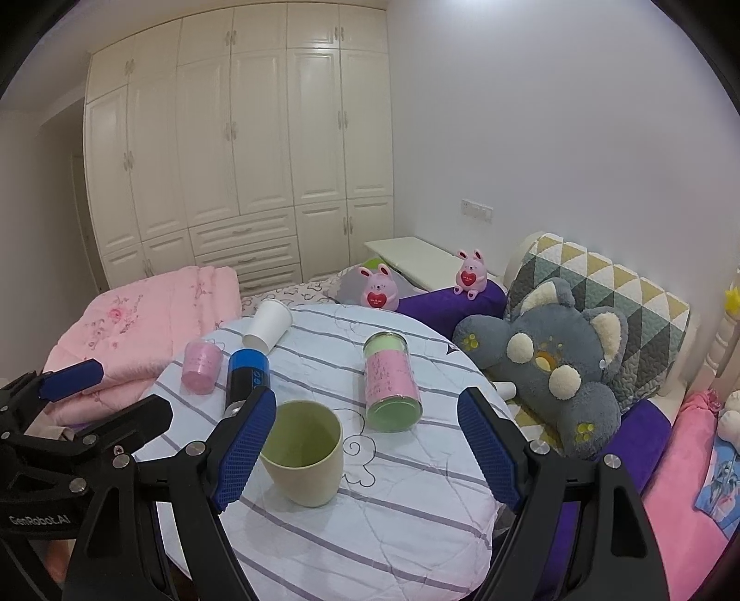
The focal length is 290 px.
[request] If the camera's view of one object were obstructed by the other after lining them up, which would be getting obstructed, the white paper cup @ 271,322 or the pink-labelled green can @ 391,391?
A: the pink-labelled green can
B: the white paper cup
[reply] B
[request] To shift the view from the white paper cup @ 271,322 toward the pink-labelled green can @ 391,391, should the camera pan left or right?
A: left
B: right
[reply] B
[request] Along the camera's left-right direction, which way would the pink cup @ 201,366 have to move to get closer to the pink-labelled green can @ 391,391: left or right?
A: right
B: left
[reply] A
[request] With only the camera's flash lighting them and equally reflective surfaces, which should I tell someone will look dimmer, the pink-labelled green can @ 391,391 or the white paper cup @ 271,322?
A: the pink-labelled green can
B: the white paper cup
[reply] B
